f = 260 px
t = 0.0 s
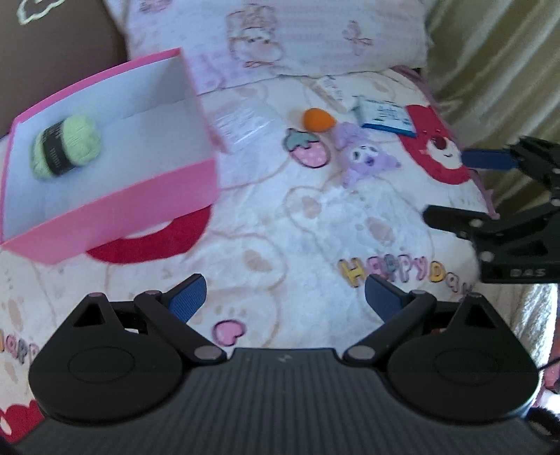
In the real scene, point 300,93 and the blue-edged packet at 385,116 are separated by 16.8 centimeters, point to point.
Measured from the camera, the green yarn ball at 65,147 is 25.6 centimeters away.
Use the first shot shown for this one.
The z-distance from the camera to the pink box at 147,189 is 22.2 centimeters.
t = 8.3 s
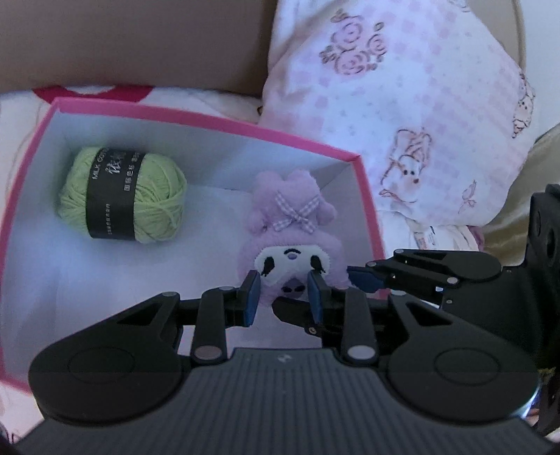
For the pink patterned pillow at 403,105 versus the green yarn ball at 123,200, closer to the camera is the green yarn ball.
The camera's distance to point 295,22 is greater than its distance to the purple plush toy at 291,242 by 7.7 centimeters.
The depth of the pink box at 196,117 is 17.7 centimeters.
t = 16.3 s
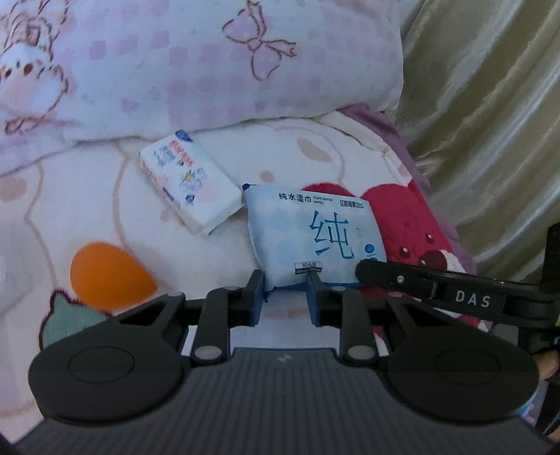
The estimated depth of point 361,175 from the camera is 26.6 centimeters.
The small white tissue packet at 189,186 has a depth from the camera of 18.0 centimeters.
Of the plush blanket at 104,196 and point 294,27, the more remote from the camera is point 294,27.
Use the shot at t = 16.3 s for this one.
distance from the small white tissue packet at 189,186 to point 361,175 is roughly 17.5 centimeters
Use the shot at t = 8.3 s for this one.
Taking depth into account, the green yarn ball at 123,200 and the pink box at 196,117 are 8.2 centimeters apart.
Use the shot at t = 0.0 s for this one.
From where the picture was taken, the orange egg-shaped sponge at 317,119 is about 39.3 centimeters away.
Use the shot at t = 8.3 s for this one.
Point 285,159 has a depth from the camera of 23.7 centimeters.
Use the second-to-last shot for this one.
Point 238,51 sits 26.0 centimeters from the camera.
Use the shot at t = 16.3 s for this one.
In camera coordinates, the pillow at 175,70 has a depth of 16.2 centimeters.
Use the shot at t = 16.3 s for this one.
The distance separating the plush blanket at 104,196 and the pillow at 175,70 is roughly 10.9 centimeters.
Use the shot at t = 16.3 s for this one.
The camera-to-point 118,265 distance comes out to 12.5 centimeters.
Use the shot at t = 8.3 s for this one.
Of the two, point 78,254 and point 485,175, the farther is point 485,175.
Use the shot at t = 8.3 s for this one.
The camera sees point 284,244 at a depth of 14.6 centimeters.
